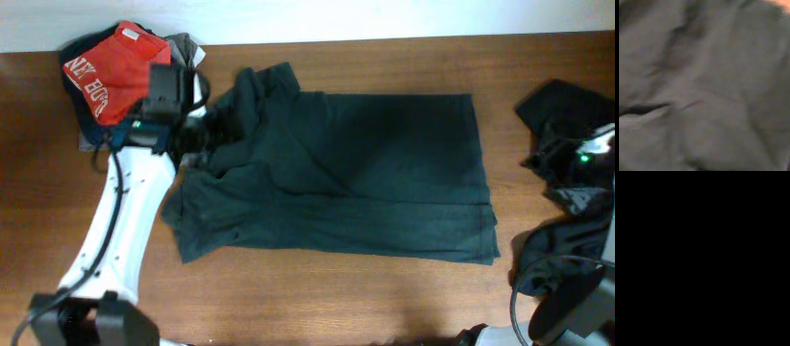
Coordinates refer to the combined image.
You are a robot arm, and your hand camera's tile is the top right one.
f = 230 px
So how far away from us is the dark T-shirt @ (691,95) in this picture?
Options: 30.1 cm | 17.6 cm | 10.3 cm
30.1 cm
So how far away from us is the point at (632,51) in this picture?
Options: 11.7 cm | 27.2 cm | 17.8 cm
27.2 cm
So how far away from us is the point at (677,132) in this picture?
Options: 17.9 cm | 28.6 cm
28.6 cm
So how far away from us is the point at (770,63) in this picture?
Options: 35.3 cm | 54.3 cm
35.3 cm
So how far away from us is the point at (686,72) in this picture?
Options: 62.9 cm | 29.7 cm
29.7 cm
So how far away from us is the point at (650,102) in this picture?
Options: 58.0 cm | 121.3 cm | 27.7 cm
27.7 cm
